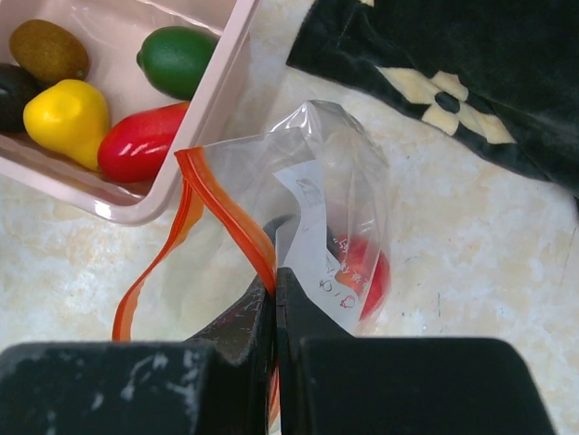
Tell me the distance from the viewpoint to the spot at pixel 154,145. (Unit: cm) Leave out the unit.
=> 33.0
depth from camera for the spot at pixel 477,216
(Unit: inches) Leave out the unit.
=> 15.2
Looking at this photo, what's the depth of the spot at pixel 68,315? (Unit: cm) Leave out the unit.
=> 38.1
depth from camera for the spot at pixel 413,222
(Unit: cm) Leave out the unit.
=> 38.6
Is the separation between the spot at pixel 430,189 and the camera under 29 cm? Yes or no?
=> No
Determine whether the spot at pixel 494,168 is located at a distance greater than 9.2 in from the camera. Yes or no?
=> Yes
